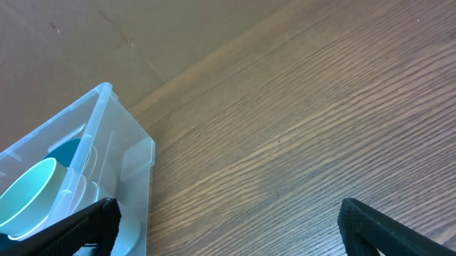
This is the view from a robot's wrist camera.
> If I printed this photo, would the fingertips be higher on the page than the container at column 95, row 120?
No.
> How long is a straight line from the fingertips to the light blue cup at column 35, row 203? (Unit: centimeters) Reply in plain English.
Distance from the claw tips to the light blue cup at column 35, row 203 is estimated at 20.7cm.
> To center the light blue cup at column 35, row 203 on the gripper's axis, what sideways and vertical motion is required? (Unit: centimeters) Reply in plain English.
To center the light blue cup at column 35, row 203 on the tool axis, the gripper moves 17.2cm to the left and 7.7cm down.
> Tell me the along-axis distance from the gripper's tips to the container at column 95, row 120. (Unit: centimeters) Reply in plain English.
The gripper's remaining advance to be level with the container is 18.8cm.
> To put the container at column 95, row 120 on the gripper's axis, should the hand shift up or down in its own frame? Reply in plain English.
To aim directly at the container at column 95, row 120, the end effector must shift, in its own frame, down.
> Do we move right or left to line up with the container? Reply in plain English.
To bring the tool in line with the container, nudge it left.
